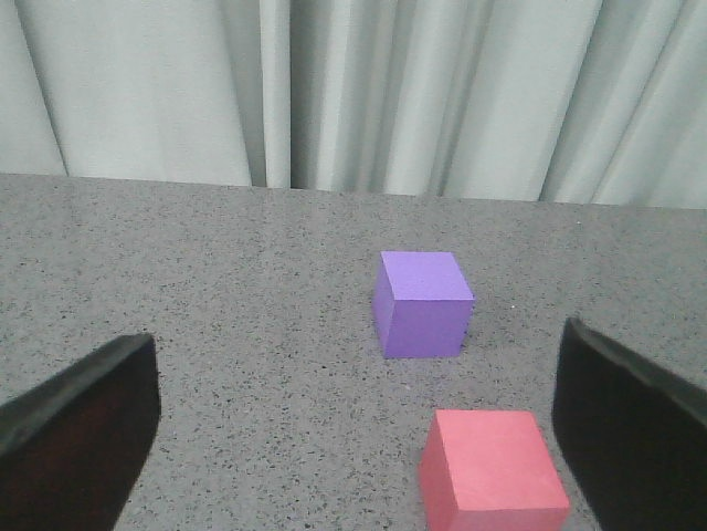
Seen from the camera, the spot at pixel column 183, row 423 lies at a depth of 35.5 centimeters.
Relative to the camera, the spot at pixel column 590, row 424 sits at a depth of 8.7 centimeters.
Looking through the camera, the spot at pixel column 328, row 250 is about 53.4 centimeters away.
